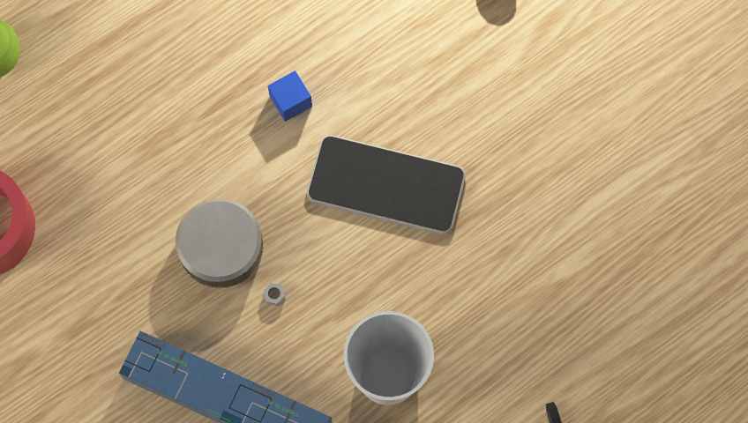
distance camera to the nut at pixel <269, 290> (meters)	1.7
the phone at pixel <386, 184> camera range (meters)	1.7
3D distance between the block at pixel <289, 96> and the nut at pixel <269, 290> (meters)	0.2
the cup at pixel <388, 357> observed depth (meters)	1.7
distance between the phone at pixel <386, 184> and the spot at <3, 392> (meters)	0.4
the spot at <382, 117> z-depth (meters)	1.8
